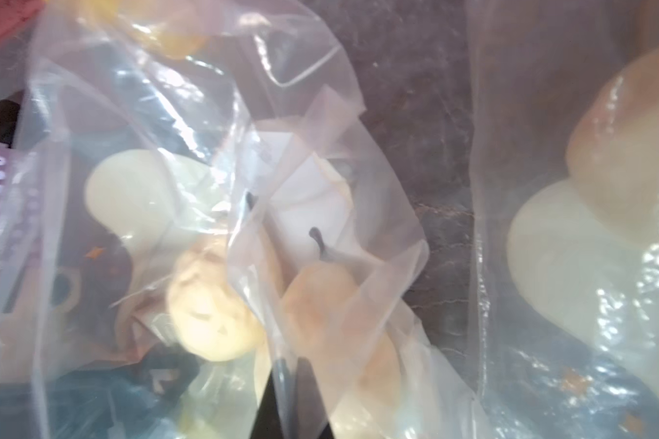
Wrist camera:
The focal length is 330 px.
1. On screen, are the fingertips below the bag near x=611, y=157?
Yes.
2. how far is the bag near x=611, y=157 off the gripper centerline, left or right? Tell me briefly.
For the bag near x=611, y=157: 0.113 metres to the right.
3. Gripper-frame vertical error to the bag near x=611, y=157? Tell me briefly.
A correction of 0.046 metres up.
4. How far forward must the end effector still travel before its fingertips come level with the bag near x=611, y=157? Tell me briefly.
About 0.049 metres along the axis.
